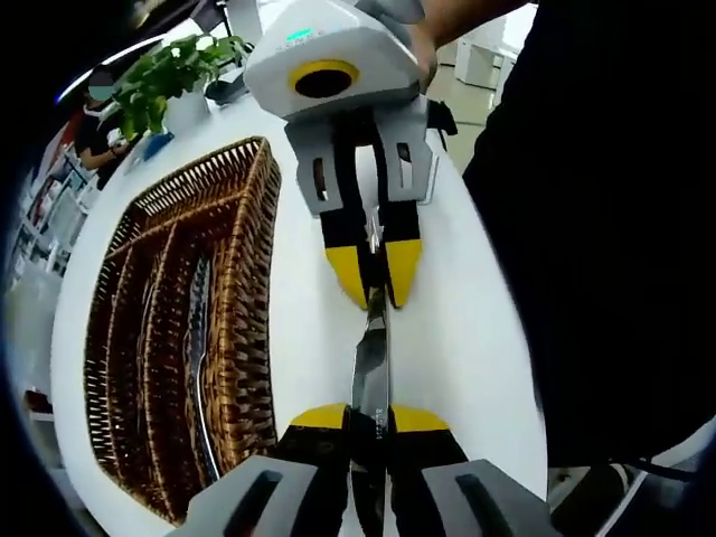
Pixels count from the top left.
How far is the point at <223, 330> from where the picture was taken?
109 mm
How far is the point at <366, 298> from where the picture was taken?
156 mm
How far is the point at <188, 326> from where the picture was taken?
155 mm
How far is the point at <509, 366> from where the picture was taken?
145 mm
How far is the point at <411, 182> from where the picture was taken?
122 mm
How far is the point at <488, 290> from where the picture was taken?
168 mm
